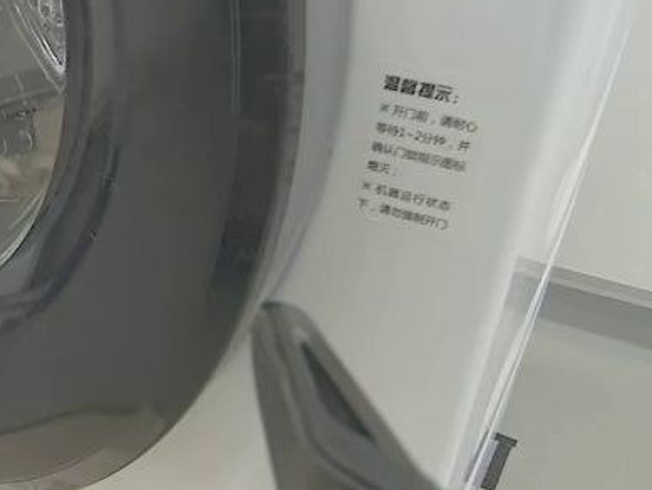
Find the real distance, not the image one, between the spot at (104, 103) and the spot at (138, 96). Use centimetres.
They're about 1.5 cm apart.
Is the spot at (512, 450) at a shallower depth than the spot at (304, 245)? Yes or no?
No.
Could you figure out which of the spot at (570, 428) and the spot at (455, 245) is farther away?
The spot at (570, 428), it's more distant.
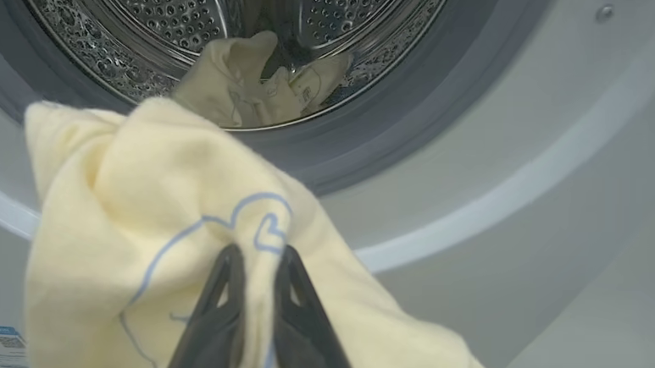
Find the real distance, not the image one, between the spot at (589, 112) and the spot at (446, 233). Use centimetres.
They're about 11.6 cm apart.
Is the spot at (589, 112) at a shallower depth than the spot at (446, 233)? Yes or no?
Yes.
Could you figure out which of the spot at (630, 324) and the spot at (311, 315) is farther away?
The spot at (630, 324), it's more distant.
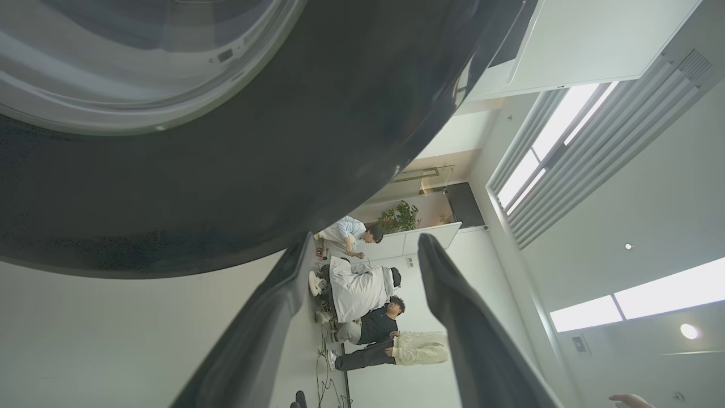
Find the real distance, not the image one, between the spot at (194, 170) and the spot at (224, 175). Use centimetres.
They're about 1.6 cm apart.
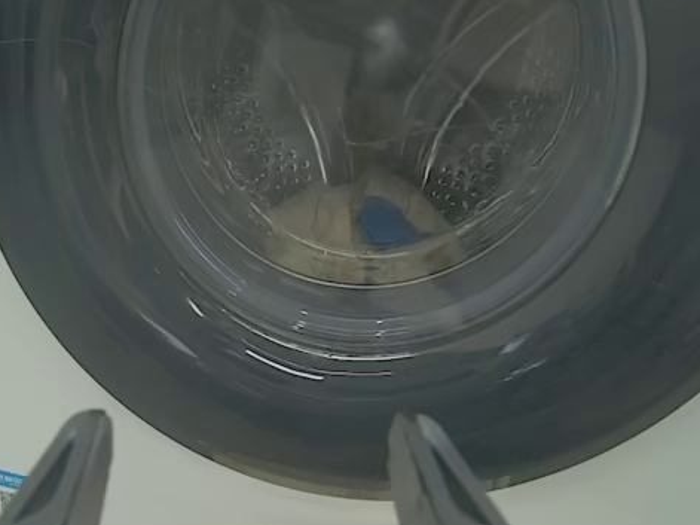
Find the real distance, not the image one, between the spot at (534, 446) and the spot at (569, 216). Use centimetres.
They're about 14.2 cm apart.
